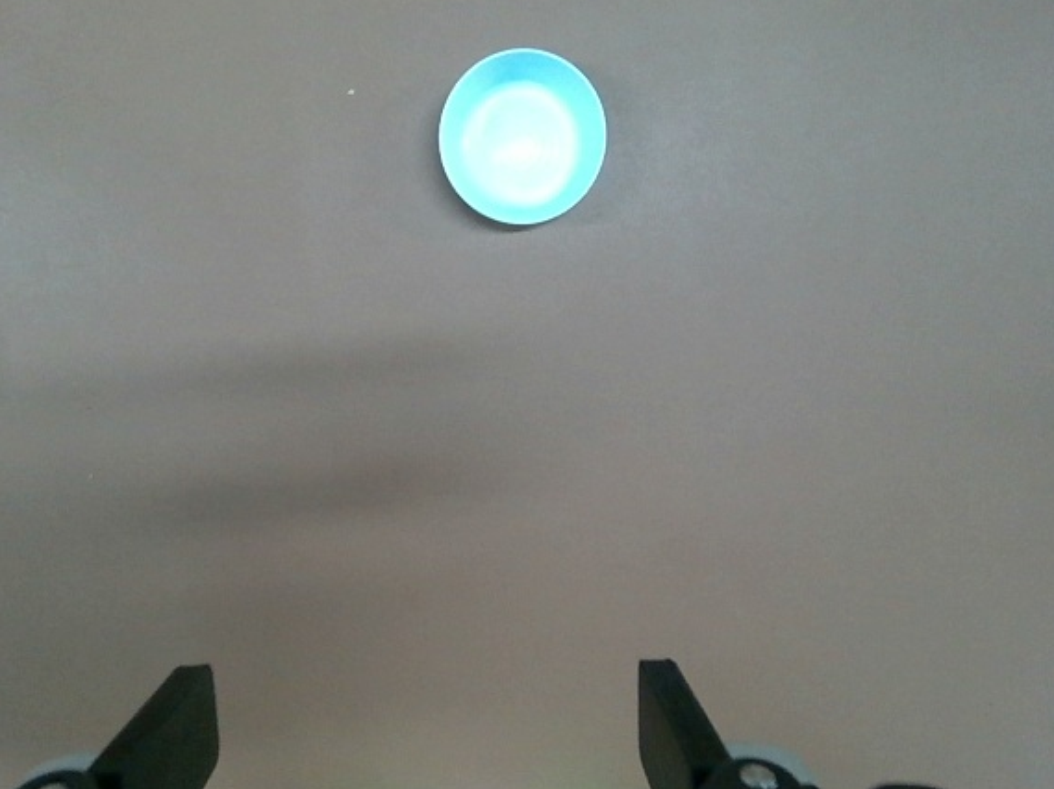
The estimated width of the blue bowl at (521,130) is 12.4 cm.
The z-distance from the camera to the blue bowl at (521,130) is 55.2 cm.
